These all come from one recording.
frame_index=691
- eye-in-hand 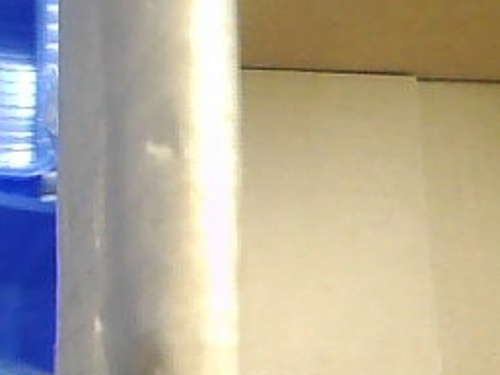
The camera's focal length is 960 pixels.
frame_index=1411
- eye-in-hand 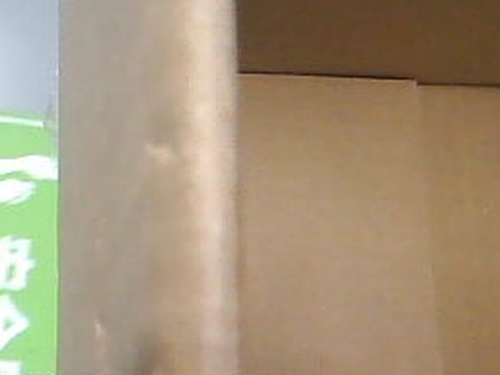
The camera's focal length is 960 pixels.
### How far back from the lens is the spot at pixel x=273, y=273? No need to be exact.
The spot at pixel x=273, y=273 lies at roughly 347 mm from the camera.

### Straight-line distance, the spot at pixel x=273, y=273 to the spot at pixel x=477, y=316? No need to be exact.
Taking depth into account, the spot at pixel x=273, y=273 and the spot at pixel x=477, y=316 are 78 mm apart.

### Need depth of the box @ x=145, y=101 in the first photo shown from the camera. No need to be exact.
In camera coordinates, the box @ x=145, y=101 in the first photo shown has a depth of 113 mm.

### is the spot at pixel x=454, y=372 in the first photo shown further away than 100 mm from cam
Yes

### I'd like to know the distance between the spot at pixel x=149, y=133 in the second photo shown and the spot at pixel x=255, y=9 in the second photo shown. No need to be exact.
The segment joining the spot at pixel x=149, y=133 in the second photo shown and the spot at pixel x=255, y=9 in the second photo shown has a length of 205 mm.

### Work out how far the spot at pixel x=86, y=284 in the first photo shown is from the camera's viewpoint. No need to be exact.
The distance from the camera to the spot at pixel x=86, y=284 in the first photo shown is 151 mm.

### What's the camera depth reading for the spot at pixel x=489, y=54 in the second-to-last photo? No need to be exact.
Judging by eye, the spot at pixel x=489, y=54 in the second-to-last photo is 360 mm from the camera.

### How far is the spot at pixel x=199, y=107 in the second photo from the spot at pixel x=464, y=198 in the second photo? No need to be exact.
The straight-line distance between the spot at pixel x=199, y=107 in the second photo and the spot at pixel x=464, y=198 in the second photo is 280 mm.

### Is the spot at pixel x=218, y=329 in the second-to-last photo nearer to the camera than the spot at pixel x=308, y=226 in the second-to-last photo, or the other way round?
Between the spot at pixel x=218, y=329 in the second-to-last photo and the spot at pixel x=308, y=226 in the second-to-last photo, the nearer to the camera turns out to be the spot at pixel x=218, y=329 in the second-to-last photo.

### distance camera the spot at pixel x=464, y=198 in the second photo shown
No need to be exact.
Looking through the camera, the spot at pixel x=464, y=198 in the second photo shown is about 377 mm away.

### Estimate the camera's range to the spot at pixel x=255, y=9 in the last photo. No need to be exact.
The distance from the camera to the spot at pixel x=255, y=9 in the last photo is 316 mm.

